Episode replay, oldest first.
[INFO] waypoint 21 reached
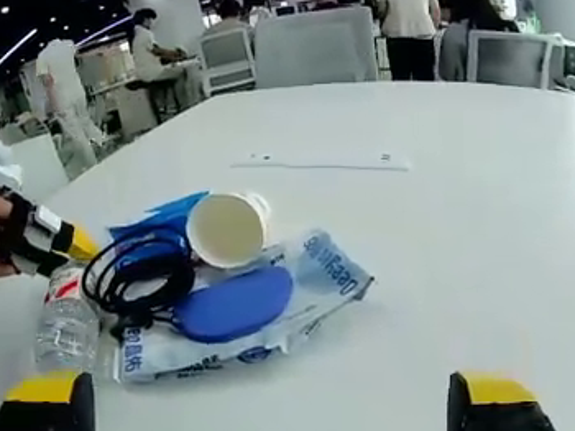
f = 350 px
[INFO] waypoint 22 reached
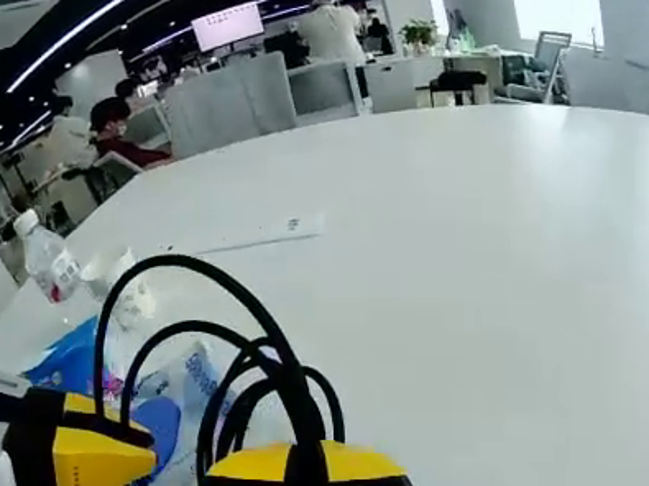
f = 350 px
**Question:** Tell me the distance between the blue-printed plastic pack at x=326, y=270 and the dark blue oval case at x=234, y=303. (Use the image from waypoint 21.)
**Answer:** They're about 0.088 metres apart.

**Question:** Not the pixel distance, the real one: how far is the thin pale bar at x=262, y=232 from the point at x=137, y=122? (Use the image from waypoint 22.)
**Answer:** Close to 2.919 metres.

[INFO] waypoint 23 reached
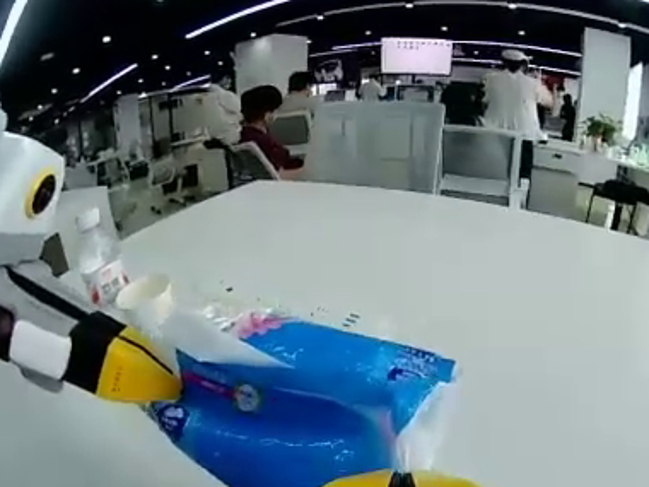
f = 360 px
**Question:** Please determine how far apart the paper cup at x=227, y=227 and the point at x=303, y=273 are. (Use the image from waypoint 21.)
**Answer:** It comes to 0.084 metres.

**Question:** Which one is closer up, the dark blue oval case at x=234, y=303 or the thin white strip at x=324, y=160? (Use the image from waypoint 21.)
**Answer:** The dark blue oval case.

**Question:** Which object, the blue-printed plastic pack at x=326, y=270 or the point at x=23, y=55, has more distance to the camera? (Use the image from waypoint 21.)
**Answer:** It would be the point at x=23, y=55.

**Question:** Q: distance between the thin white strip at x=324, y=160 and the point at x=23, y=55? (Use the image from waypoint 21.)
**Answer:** 6.457 metres

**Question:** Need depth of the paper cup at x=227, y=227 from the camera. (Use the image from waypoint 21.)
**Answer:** Estimated at 0.330 metres.

